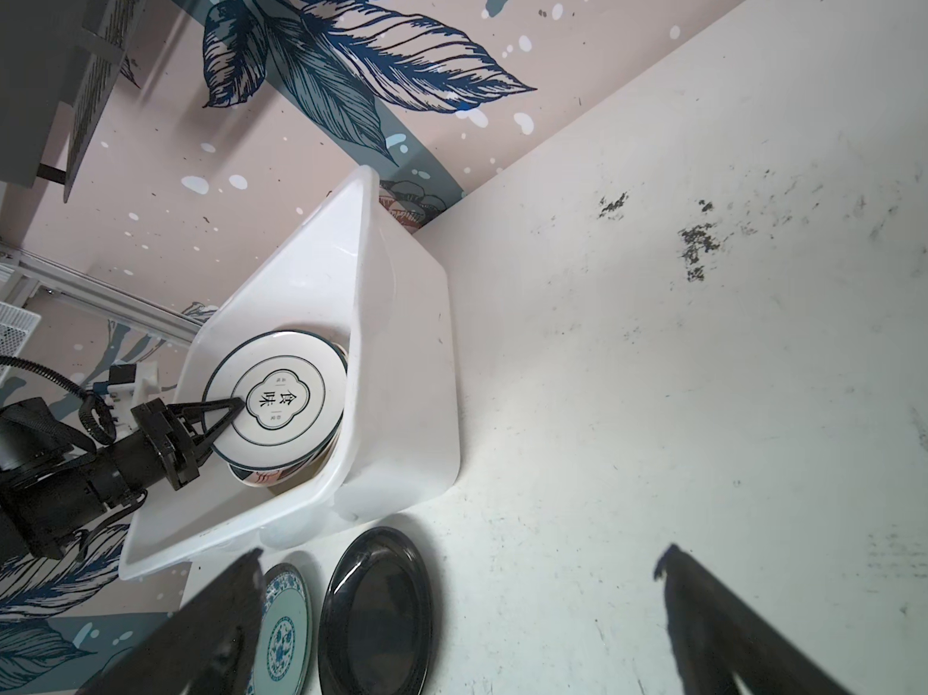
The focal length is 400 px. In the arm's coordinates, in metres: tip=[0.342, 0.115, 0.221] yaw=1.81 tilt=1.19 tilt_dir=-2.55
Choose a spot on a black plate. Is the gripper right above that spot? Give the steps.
Black plate: at (377, 623)
Where the gripper would land: (700, 601)
Offset right in the picture: about -0.272 m
Offset up in the picture: about -0.006 m
Picture right, in the arm's axes = (cos(yaw), sin(yaw)) = (cos(1.81), sin(1.81)) = (-0.237, 0.972)
Picture up, in the arm's axes = (-sin(yaw), cos(yaw)) = (-0.972, -0.237)
Move = offset right * picture right + offset up * picture up = -0.272 * (-0.237, 0.972) + (-0.006) * (-0.972, -0.237) = (0.070, -0.263) m
Goal = tip + move = (0.342, 0.115) + (0.070, -0.263) = (0.412, -0.148) m
Distance to move = sqrt(0.070^2 + (-0.263)^2) = 0.272 m
Lined up (within 0.02 m)? 0.272 >= 0.02, so no
